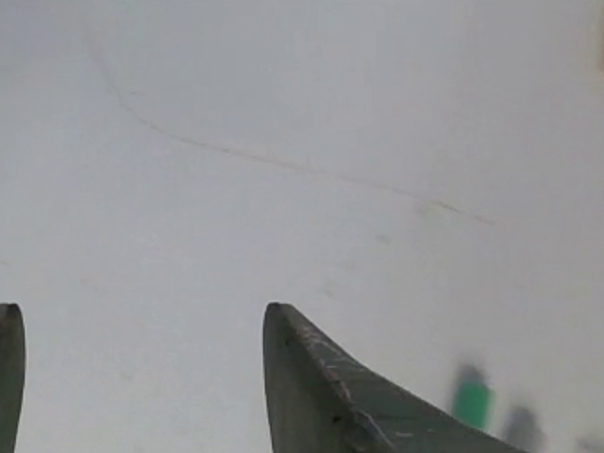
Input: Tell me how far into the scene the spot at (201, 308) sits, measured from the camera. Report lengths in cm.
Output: approx. 26.8 cm
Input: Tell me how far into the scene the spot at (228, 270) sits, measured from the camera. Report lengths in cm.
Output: approx. 27.1 cm
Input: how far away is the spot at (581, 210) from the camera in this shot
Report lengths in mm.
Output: approx. 316 mm
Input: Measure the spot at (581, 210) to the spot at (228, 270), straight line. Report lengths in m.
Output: approx. 0.140 m
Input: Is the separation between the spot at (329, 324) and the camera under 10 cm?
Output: no
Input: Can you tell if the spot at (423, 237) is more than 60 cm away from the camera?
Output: no
